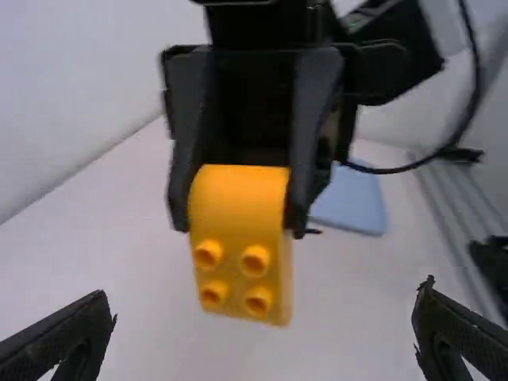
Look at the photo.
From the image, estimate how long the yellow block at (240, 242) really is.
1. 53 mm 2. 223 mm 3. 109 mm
1.
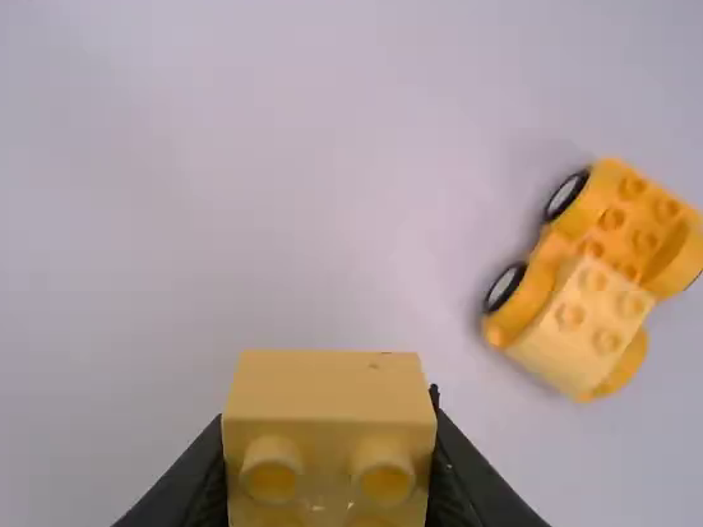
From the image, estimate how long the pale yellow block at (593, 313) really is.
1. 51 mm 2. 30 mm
1.
